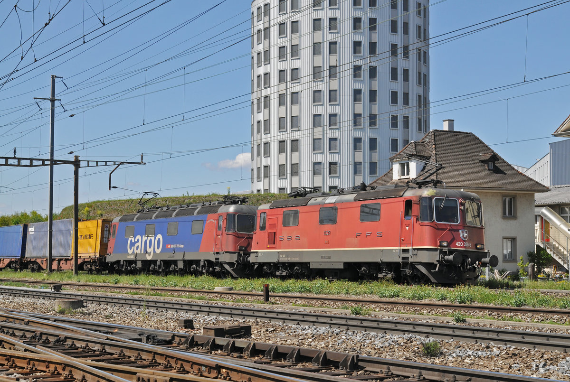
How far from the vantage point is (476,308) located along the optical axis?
14094 mm

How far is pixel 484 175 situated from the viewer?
3500 centimetres

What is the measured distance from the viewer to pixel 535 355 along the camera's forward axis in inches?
345

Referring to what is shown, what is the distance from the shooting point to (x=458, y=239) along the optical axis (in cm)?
1995

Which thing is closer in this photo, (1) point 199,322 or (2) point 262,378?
(2) point 262,378

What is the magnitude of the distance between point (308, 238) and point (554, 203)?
2101 cm

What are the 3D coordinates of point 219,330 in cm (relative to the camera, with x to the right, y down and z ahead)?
(-113, 240, 1003)

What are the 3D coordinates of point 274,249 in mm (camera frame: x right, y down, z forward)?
(-473, 2604, 25781)

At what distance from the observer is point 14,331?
11727 mm

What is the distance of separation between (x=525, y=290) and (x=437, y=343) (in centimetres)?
1036

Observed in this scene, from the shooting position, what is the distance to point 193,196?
2459 inches

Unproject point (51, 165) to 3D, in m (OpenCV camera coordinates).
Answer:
(-13.52, -1.46, 33.78)

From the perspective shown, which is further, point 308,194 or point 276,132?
point 276,132

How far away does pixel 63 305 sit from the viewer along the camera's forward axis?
55.7 feet

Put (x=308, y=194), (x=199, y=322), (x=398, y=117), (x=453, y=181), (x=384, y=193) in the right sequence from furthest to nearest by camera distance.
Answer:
(x=398, y=117), (x=453, y=181), (x=308, y=194), (x=384, y=193), (x=199, y=322)

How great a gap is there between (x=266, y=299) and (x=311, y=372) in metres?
10.6

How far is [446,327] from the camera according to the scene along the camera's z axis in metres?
10.8

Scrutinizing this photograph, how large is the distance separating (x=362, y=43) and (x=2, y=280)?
44.4m

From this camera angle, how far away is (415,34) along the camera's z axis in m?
66.1

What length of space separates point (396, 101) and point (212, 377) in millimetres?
59934

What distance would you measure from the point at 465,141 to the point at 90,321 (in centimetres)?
2977

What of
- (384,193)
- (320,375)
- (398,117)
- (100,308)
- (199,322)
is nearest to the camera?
(320,375)
